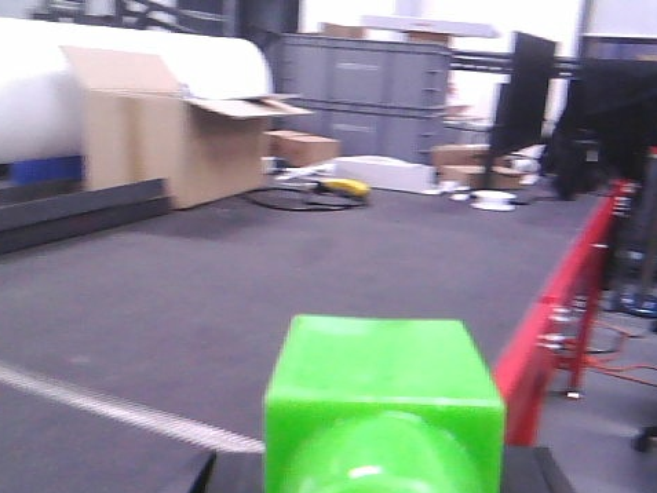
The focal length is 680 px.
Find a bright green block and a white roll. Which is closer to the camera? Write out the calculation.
Bright green block: pixel (384, 456), depth ≈ 8.8 cm
White roll: pixel (19, 97), depth ≈ 167.6 cm
Compare the depths: 8.8 < 167.6
Answer: bright green block
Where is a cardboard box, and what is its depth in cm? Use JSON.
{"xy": [172, 138], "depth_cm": 158.8}
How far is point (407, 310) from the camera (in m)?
1.07
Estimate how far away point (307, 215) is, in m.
1.69
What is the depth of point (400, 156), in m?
2.51
